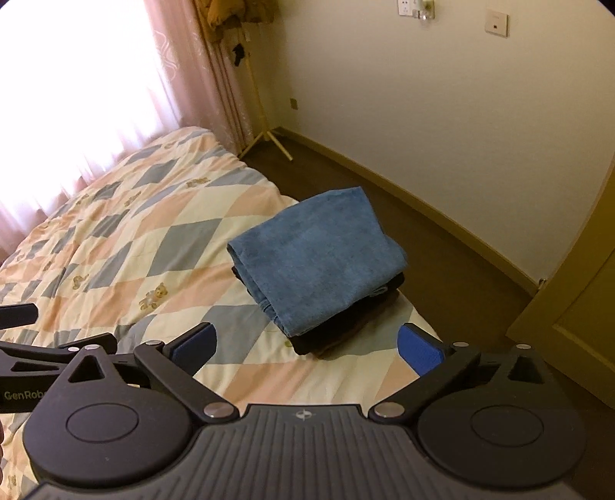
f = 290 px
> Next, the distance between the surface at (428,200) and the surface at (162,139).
I'd say 4.6 feet.
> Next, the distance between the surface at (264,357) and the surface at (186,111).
I'd say 6.0 feet.
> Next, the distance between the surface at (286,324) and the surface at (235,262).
I'd say 0.7 feet.
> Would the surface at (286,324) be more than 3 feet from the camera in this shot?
nope
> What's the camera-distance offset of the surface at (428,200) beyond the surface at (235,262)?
That's about 2.8 feet.
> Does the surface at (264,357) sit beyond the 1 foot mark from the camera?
yep
